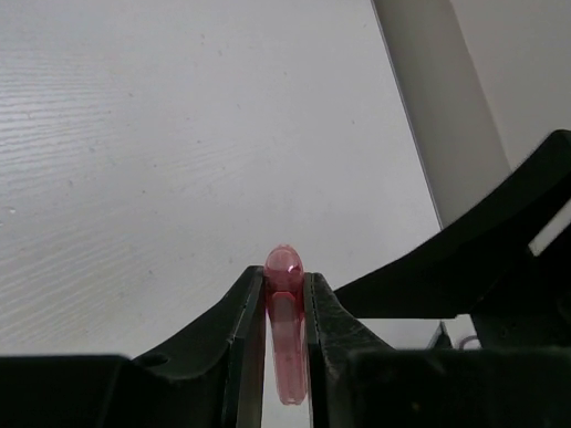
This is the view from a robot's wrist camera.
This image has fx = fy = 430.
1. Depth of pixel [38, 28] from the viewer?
9.7 in
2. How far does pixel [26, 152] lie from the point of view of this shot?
8.9 in
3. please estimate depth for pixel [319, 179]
17.1 in
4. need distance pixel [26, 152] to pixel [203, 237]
4.7 in
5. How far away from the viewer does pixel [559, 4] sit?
21.9 in
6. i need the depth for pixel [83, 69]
10.3 in
